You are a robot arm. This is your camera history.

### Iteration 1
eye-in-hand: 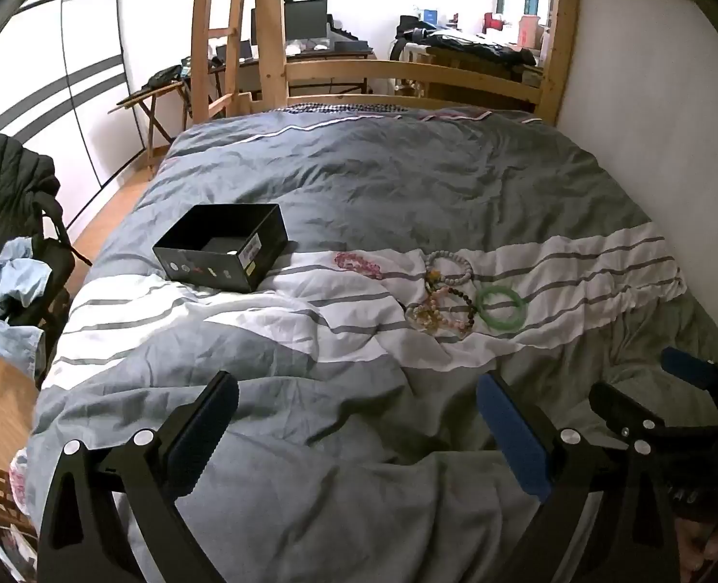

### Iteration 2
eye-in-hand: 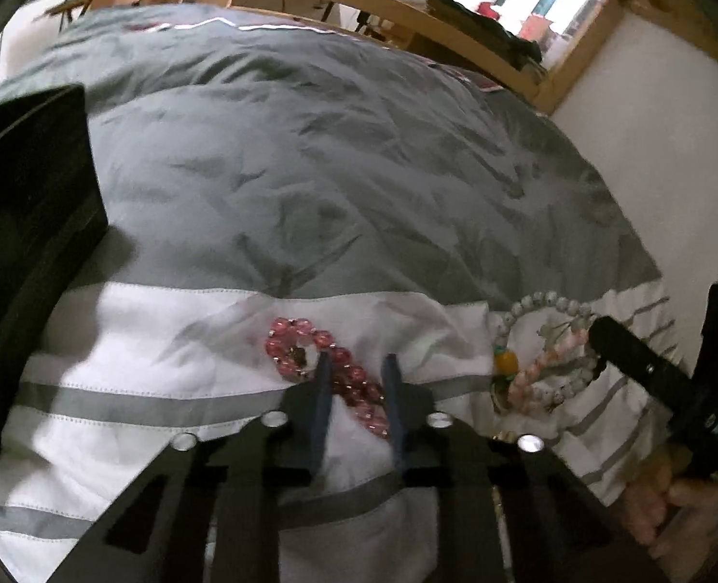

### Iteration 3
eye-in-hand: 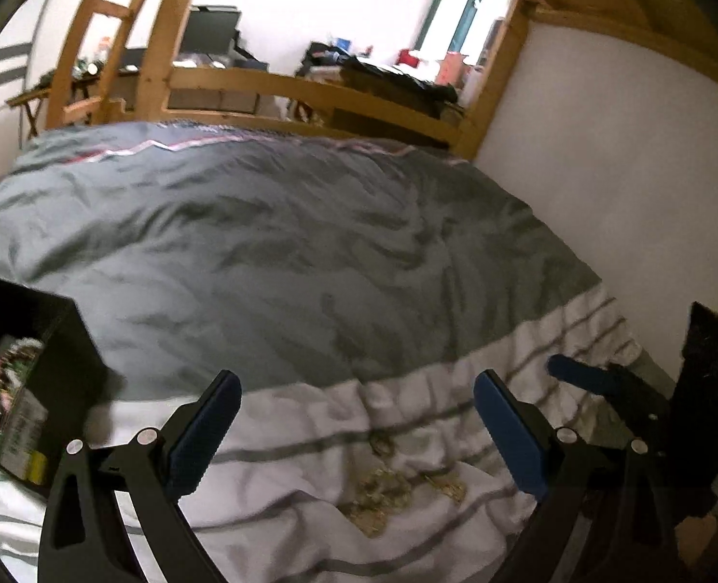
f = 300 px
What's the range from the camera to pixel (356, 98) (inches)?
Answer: 31.3in
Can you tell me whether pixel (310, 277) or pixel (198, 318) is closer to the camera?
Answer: pixel (198, 318)
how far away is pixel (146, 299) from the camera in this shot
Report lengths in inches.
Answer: 7.9in
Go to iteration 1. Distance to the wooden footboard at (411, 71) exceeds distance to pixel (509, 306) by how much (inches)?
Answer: 18.0in
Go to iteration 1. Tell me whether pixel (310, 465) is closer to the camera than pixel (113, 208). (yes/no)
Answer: yes
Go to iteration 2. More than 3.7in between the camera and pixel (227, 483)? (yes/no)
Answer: no
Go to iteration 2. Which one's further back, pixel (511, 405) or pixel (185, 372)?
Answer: pixel (511, 405)
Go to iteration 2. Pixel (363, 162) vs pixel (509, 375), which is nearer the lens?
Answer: pixel (509, 375)
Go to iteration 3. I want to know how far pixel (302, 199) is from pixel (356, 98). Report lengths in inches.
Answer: 23.3in
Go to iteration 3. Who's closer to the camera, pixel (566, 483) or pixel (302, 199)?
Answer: pixel (566, 483)
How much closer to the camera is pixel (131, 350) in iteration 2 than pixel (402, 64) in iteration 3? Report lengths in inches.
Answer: 53.9in
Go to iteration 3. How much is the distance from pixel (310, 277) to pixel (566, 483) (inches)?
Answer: 12.1in
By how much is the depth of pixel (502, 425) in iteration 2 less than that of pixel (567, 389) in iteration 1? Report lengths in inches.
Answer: 6.3in
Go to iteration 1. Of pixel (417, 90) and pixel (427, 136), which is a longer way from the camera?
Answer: pixel (417, 90)
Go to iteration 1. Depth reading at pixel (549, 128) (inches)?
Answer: 26.5in
